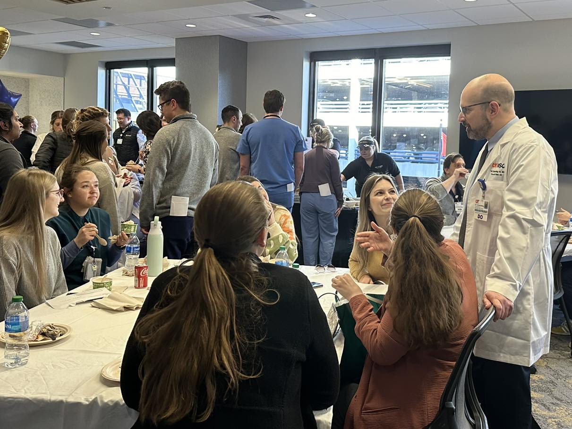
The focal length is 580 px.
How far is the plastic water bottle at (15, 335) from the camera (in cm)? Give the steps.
Opposite edges: (17, 295), (16, 367)
True size ~ 20.8 cm
Apparent size = sqrt((17 - 16)**2 + (367 - 295)**2) = 72 px
Depth = focal length * true size / apparent size = 580 * 20.8 / 72 = 167.6 cm
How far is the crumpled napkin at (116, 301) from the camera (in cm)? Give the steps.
Opposite edges: (92, 302), (140, 307)
True size ~ 18.5 cm
Apparent size = sqrt((140 - 92)**2 + (307 - 302)**2) = 48 px
Depth = focal length * true size / apparent size = 580 * 18.5 / 48 = 223.5 cm
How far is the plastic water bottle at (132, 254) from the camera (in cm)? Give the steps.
Opposite edges: (134, 233), (130, 275)
True size ~ 20.2 cm
Apparent size = sqrt((134 - 130)**2 + (275 - 233)**2) = 42 px
Depth = focal length * true size / apparent size = 580 * 20.2 / 42 = 279.0 cm
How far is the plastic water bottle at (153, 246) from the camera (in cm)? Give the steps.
Opposite edges: (156, 216), (154, 276)
True size ~ 27.7 cm
Apparent size = sqrt((156 - 154)**2 + (276 - 216)**2) = 60 px
Depth = focal length * true size / apparent size = 580 * 27.7 / 60 = 267.8 cm
